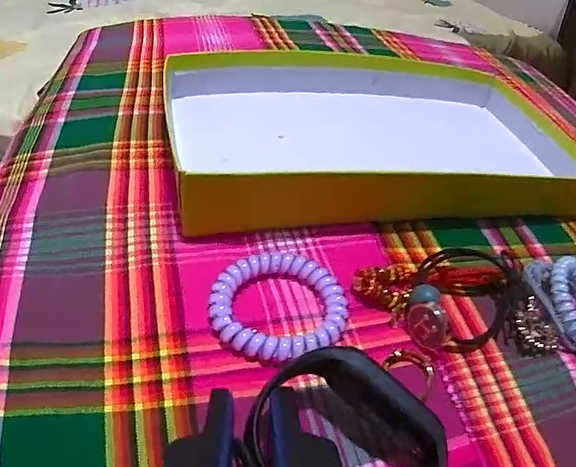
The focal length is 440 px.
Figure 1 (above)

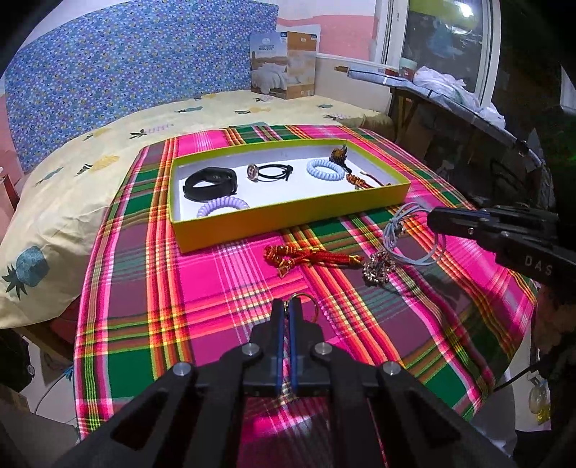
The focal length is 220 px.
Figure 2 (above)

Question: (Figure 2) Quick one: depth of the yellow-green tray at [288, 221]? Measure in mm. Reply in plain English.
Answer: Depth: 205 millimeters.

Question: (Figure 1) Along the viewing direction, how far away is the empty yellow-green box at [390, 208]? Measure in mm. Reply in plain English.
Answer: About 210 millimeters.

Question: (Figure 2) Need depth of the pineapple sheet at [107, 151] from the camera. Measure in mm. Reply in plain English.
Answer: I'd estimate 562 millimeters.

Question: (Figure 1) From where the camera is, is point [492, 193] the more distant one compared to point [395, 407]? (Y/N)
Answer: Y

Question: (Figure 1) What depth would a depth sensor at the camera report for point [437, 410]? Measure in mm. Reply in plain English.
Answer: Maybe 146 millimeters.

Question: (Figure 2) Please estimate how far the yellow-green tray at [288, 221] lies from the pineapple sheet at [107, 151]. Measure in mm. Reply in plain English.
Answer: It's about 814 millimeters.

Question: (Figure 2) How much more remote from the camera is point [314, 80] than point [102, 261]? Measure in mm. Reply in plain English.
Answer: My estimate is 1131 millimeters.

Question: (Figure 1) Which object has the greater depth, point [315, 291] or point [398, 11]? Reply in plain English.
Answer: Point [398, 11], by depth.

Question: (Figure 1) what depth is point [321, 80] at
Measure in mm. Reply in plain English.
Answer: About 315 millimeters.

